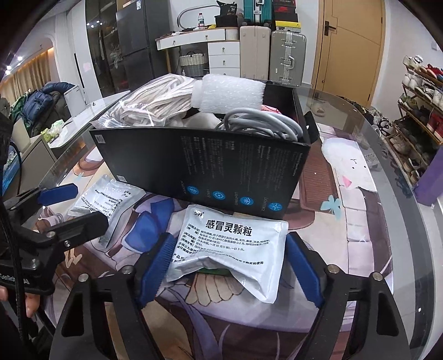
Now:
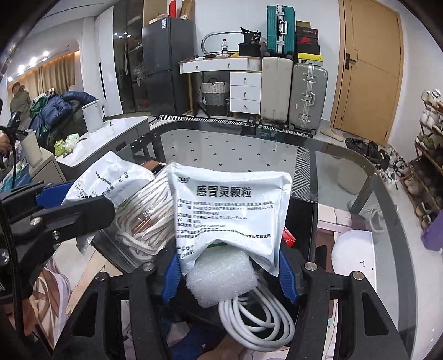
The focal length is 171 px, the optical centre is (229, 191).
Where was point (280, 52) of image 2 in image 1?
[257, 21]
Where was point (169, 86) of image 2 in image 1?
[147, 64]
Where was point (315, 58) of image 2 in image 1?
[293, 25]
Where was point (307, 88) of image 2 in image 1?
[286, 52]
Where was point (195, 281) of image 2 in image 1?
[204, 101]
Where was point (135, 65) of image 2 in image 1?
[111, 49]
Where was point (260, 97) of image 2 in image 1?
[239, 64]
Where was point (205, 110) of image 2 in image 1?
hidden
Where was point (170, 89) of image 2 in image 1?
[149, 67]
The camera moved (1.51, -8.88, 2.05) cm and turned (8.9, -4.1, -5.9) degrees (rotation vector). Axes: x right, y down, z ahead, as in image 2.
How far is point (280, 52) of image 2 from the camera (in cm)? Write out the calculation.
Match in image 1: (257, 21)
Lens distortion: too large to triangulate
Depth ≈ 118.2 cm
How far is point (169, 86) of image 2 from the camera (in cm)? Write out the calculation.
Match in image 1: (147, 64)
Lens distortion: too large to triangulate
Depth ≈ 176.1 cm
